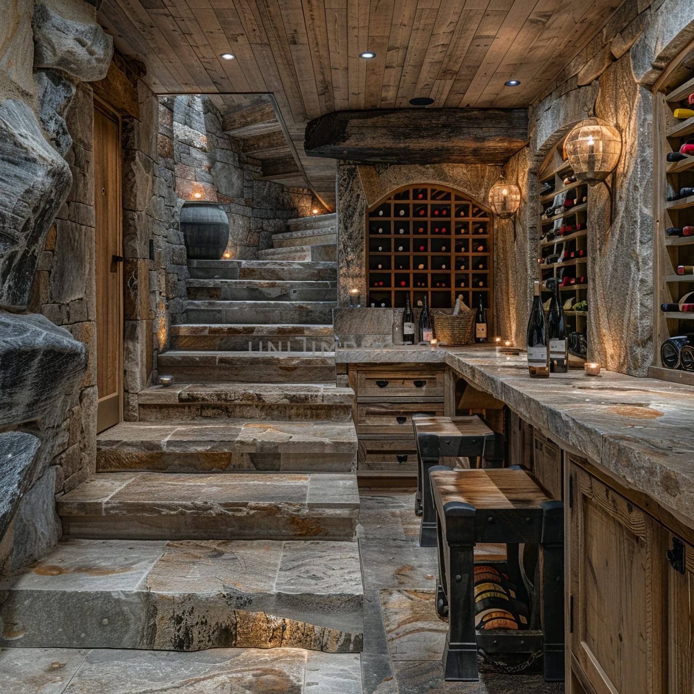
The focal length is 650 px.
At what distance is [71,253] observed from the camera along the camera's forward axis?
2.94 m

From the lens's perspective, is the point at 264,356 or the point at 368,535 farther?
the point at 264,356

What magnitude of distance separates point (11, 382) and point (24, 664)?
972 mm

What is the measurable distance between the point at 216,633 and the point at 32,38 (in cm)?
223

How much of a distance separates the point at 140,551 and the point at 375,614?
3.32 ft

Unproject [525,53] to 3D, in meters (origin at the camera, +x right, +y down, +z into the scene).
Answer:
(0.96, -1.58, 3.48)

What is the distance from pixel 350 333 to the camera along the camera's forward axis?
16.8ft

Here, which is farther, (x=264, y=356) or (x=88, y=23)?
(x=264, y=356)

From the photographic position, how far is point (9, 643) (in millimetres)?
2301

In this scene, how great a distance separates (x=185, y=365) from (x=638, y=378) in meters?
2.87

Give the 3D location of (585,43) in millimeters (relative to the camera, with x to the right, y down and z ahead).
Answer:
(1233, -1566, 3344)

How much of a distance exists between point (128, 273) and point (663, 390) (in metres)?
2.96

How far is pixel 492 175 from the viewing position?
5.14m

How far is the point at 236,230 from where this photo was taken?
811 centimetres

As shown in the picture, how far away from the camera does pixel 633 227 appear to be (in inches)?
113

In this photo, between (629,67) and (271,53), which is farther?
(271,53)

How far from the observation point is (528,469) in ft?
10.3

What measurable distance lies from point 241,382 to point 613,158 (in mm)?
2652

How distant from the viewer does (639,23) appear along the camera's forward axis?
276 centimetres

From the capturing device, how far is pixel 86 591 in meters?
2.31

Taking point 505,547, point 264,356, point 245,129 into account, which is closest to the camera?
point 505,547

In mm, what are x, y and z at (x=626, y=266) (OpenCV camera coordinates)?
(1275, -367, 2955)

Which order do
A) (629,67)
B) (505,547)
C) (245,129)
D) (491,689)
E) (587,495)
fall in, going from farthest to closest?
1. (245,129)
2. (505,547)
3. (629,67)
4. (491,689)
5. (587,495)
